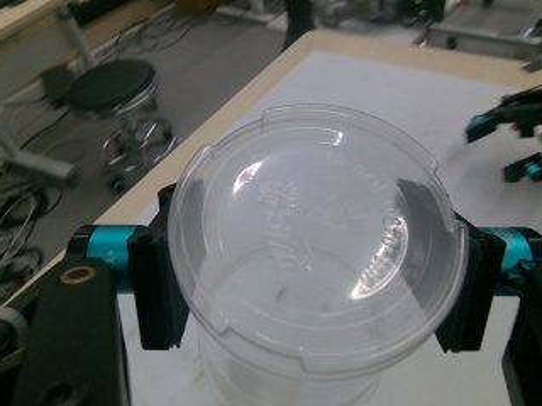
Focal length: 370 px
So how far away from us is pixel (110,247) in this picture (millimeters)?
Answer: 85 millimeters, roughly.
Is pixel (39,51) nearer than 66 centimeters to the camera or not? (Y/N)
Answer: N.
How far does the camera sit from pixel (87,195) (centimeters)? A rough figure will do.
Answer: Depth: 149 centimeters.
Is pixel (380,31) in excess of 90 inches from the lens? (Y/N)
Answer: N.
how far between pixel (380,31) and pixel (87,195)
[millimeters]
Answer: It comes to 1513 millimeters.
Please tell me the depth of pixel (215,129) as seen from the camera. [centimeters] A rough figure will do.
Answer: The depth is 64 centimeters.
